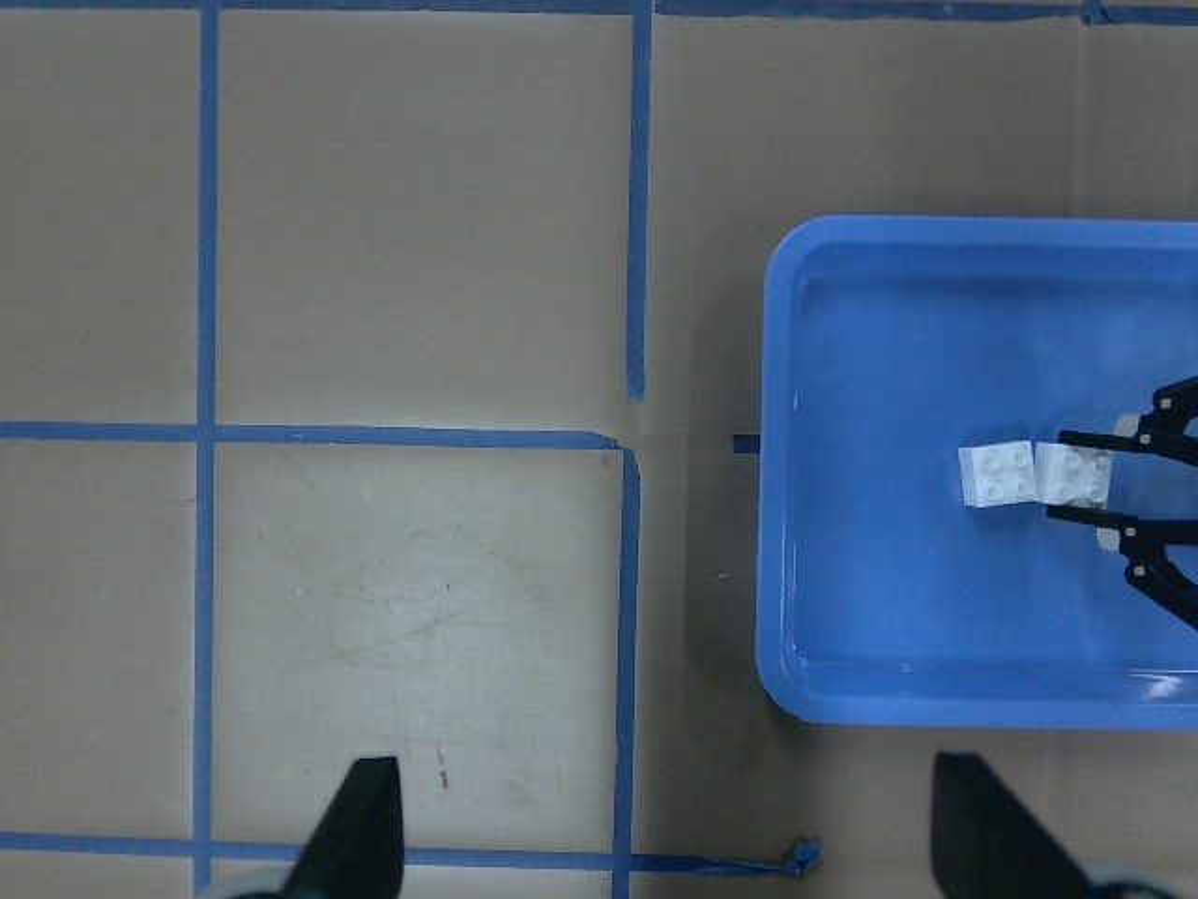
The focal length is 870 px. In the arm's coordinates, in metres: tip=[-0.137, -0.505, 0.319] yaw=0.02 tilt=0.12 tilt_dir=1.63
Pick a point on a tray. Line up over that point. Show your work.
Tray: pixel (925, 338)
Spot straight below the gripper: (634, 560)
Gap right in the image ≈ 0.161 m
Gap up in the image ≈ 0.121 m
Image right, in the arm's axes = (cos(yaw), sin(yaw)) = (cos(0.02), sin(0.02)) = (1.000, 0.020)
Image up, in the arm's axes = (-sin(yaw), cos(yaw)) = (-0.020, 1.000)
Move = gap right × image right + gap up × image up = 0.161 × (1.000, 0.020) + 0.121 × (-0.020, 1.000) = (0.159, 0.124) m
New position = tip + move = (-0.137, -0.505) + (0.159, 0.124) = (0.022, -0.381) m
Length of the move = √(0.159² + 0.124²) = 0.202 m
Already lined up (within 0.02 m)? 0.202 ≥ 0.02, so no
